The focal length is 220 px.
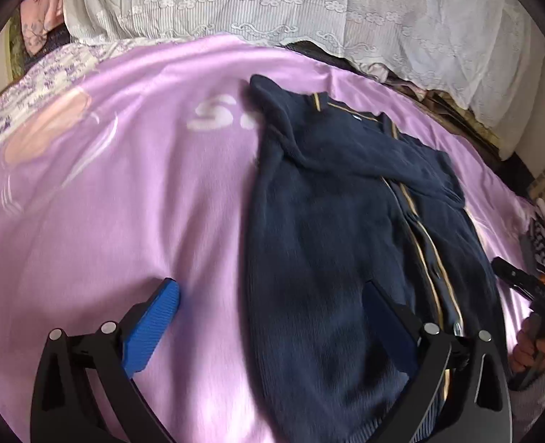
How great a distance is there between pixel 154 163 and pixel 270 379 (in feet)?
0.499

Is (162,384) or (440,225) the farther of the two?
(440,225)

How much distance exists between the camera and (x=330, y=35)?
16.70 inches

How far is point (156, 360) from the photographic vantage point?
0.077 m

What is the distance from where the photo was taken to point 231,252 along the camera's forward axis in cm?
11.5

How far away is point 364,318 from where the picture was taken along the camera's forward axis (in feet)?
0.391

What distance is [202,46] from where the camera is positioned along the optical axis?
0.295 meters

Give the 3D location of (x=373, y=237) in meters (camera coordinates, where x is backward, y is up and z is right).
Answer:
(-0.160, -0.012, 0.079)

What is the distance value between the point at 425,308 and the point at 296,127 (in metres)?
0.206

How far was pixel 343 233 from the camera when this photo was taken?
152 mm

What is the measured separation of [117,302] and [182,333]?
0.118 ft

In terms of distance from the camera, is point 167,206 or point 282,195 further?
point 282,195

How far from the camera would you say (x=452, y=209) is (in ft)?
0.743

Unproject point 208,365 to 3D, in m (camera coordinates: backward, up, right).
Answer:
(-0.083, -0.066, -0.029)

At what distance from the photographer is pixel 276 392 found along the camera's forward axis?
8.4cm

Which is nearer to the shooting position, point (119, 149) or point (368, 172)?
point (119, 149)

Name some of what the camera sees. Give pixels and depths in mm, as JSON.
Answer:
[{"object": "lilac blanket", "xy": [130, 200], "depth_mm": 115}]

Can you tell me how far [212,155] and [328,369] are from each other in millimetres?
159
